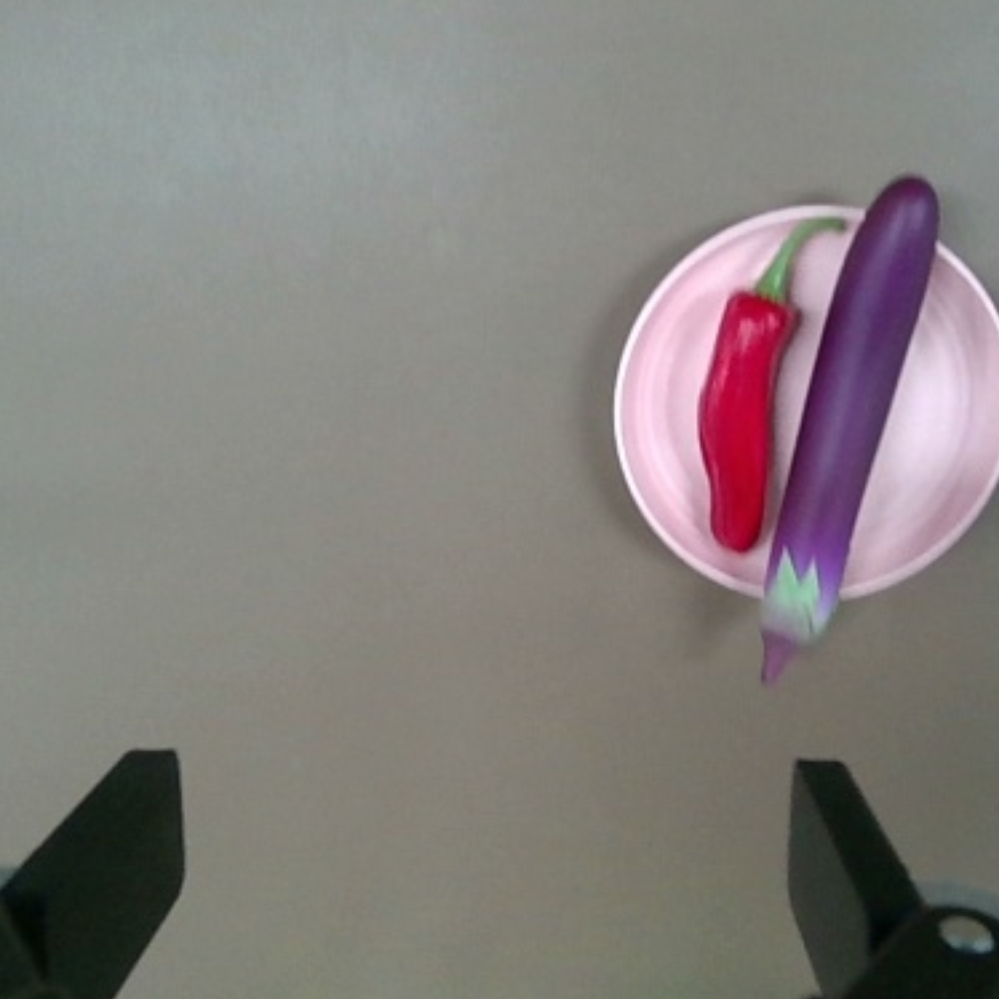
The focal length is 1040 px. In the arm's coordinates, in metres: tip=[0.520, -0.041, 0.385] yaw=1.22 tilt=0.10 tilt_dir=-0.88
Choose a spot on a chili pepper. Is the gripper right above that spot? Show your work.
Chili pepper: at (754, 327)
Spot straight below the gripper: (572, 417)
Error right in the picture ~ 0.089 m
Error up in the picture ~ 0.050 m
Picture right, in the arm's axes = (cos(yaw), sin(yaw)) = (cos(1.22), sin(1.22)) = (0.344, 0.939)
Picture up, in the arm's axes = (-sin(yaw), cos(yaw)) = (-0.939, 0.344)
Move = error right * picture right + error up * picture up = 0.089 * (0.344, 0.939) + 0.050 * (-0.939, 0.344) = (-0.016, 0.101) m
Target = tip + move = (0.520, -0.041) + (-0.016, 0.101) = (0.504, 0.060) m
Length of the move = sqrt((-0.016)**2 + 0.101**2) = 0.102 m
Lined up (within 0.02 m)? 0.102 >= 0.02, so no
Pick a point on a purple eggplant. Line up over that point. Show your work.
Purple eggplant: at (885, 271)
Spot straight below the gripper: (572, 417)
Error right in the picture ~ 0.145 m
Error up in the picture ~ 0.076 m
Picture right, in the arm's axes = (cos(yaw), sin(yaw)) = (cos(1.22), sin(1.22)) = (0.344, 0.939)
Picture up, in the arm's axes = (-sin(yaw), cos(yaw)) = (-0.939, 0.344)
Move = error right * picture right + error up * picture up = 0.145 * (0.344, 0.939) + 0.076 * (-0.939, 0.344) = (-0.021, 0.162) m
Target = tip + move = (0.520, -0.041) + (-0.021, 0.162) = (0.499, 0.121) m
Length of the move = sqrt((-0.021)**2 + 0.162**2) = 0.163 m
Lined up to begin with (within 0.02 m)? 0.163 >= 0.02, so no
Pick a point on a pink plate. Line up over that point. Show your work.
Pink plate: at (946, 447)
Spot straight below the gripper: (572, 417)
Error right in the picture ~ 0.192 m
Error up in the picture ~ -0.015 m
Picture right, in the arm's axes = (cos(yaw), sin(yaw)) = (cos(1.22), sin(1.22)) = (0.344, 0.939)
Picture up, in the arm's axes = (-sin(yaw), cos(yaw)) = (-0.939, 0.344)
Move = error right * picture right + error up * picture up = 0.192 * (0.344, 0.939) + (-0.015) * (-0.939, 0.344) = (0.080, 0.175) m
Target = tip + move = (0.520, -0.041) + (0.080, 0.175) = (0.600, 0.134) m
Length of the move = sqrt(0.080**2 + 0.175**2) = 0.192 m
Lined up to begin with (within 0.02 m)? 0.192 >= 0.02, so no
